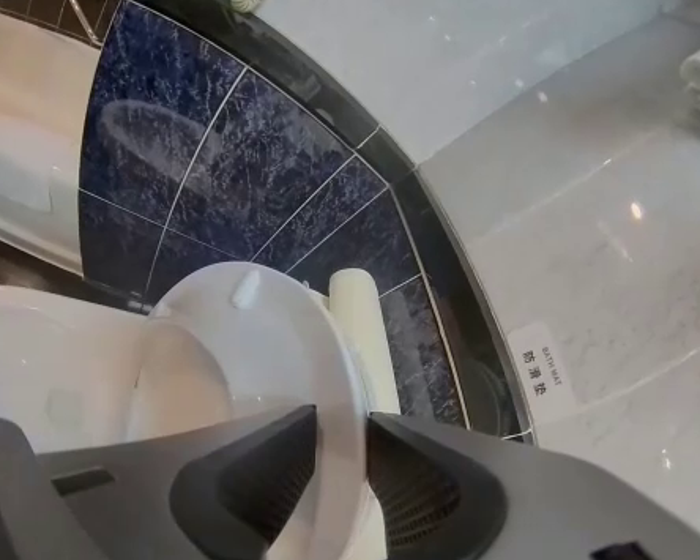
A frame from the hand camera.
- Could you check if the tank at (358, 328) is closer to the camera than 70 cm? (Y/N)
- Y
- Pick the farther one: the spot at pixel (235, 100) or the spot at pixel (417, 128).
- The spot at pixel (417, 128) is further.
- Depth estimate for the spot at pixel (454, 341), please. Roughly is fine.
- Somewhere near 28 cm.
- At what distance from the camera does the spot at pixel (420, 330) appear? Roughly is fine.
- Roughly 32 cm from the viewpoint.
- In the actual world, the spot at pixel (235, 100) is how far from the tank at (358, 328)? Roughly is fine.
- Somewhere around 40 cm.
